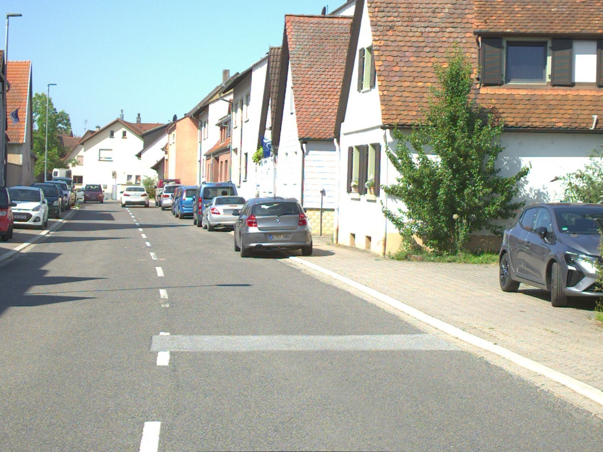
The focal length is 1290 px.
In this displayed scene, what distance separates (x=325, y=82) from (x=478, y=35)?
1395 cm

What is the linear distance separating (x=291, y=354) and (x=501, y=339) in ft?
8.05

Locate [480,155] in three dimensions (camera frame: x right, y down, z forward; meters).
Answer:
(4.09, -1.59, 29.60)

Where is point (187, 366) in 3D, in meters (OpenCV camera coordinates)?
(-1.05, 1.28, 11.84)

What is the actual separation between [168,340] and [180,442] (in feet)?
19.2

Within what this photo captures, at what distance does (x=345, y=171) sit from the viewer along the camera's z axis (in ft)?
144

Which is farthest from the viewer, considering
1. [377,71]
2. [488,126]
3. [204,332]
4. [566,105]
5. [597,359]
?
[377,71]

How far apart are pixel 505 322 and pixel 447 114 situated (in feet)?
48.9

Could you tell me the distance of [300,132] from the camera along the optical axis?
159ft

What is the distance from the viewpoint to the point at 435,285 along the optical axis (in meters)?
21.7

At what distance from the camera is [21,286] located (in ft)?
69.9

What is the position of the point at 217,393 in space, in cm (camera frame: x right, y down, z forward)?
(-67, 132, 1026)

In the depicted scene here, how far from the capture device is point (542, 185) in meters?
30.4

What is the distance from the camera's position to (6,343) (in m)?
13.5

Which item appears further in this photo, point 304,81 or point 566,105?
point 304,81

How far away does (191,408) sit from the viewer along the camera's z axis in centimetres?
961

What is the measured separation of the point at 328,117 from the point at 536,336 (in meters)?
30.5

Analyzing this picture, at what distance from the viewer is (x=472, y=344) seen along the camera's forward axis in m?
13.9

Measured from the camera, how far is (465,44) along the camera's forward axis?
3203 centimetres

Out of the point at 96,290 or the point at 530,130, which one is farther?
the point at 530,130

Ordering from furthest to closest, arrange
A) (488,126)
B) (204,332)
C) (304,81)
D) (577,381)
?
(304,81), (488,126), (204,332), (577,381)

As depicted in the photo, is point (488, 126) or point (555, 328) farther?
point (488, 126)

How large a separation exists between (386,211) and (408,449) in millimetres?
24562
